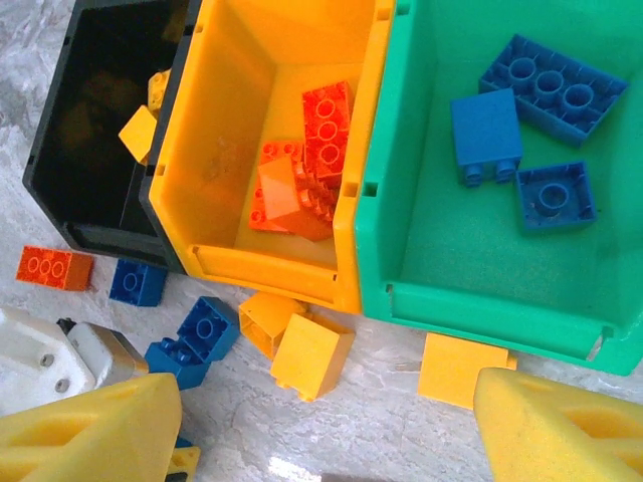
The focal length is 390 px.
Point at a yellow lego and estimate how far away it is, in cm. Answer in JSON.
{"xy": [313, 350], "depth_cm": 22.0}
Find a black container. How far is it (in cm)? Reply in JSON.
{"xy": [83, 176], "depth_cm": 29.7}
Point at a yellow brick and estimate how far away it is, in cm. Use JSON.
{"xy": [264, 315], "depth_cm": 24.0}
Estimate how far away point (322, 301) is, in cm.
22.0
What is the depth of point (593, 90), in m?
0.199
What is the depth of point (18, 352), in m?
0.174
